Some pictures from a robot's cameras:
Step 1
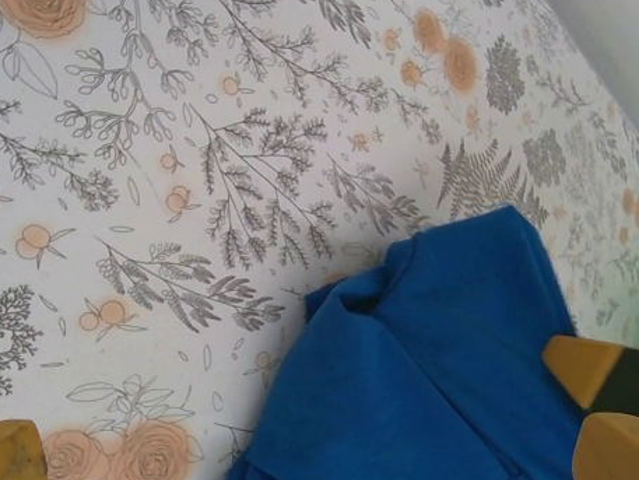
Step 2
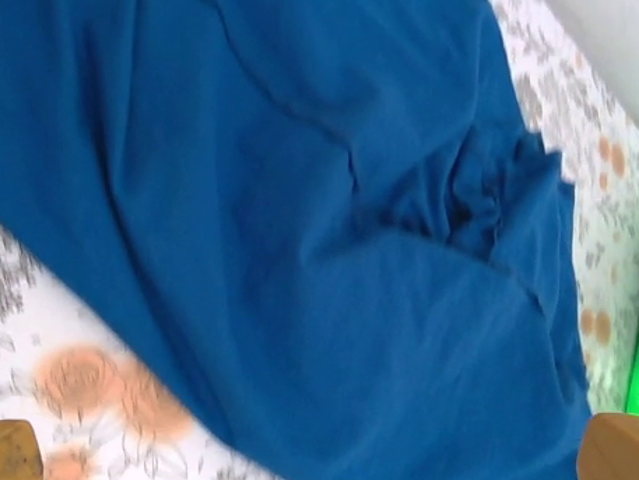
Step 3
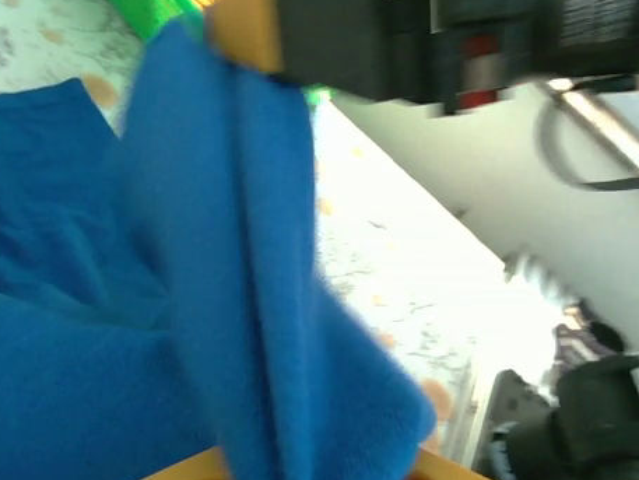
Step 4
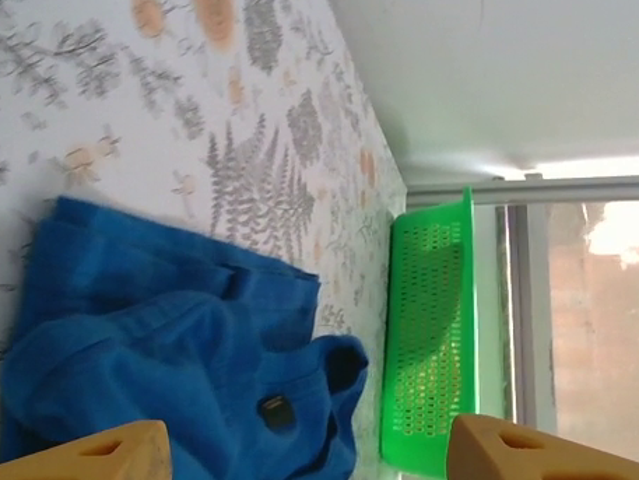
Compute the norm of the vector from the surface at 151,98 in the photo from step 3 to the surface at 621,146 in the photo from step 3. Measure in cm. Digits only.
66
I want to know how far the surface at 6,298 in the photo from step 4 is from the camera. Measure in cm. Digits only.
14
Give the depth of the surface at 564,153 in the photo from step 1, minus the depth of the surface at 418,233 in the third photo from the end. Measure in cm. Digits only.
15
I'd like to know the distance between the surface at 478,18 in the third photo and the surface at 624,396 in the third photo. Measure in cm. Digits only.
35
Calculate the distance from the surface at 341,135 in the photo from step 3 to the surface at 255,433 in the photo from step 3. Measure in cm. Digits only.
59
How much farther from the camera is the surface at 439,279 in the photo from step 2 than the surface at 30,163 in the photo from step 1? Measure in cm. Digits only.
12
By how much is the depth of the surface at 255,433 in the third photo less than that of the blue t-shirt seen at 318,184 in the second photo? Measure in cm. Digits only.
22
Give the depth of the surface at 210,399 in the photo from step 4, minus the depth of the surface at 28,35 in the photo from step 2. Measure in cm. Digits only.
-6
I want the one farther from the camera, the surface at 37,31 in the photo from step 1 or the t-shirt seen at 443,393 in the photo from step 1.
t-shirt seen at 443,393 in the photo from step 1
